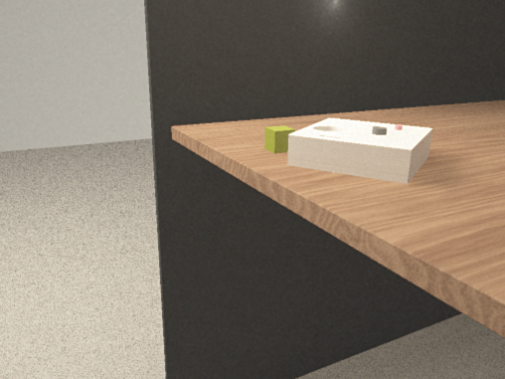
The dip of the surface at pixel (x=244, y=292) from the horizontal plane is 90 degrees.
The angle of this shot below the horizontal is 19 degrees.
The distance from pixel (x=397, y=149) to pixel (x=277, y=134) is 21.5 centimetres.
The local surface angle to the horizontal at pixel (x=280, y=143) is 90 degrees.
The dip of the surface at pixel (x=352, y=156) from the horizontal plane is 90 degrees.
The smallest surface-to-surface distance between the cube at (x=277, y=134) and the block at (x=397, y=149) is 2.7 centimetres.
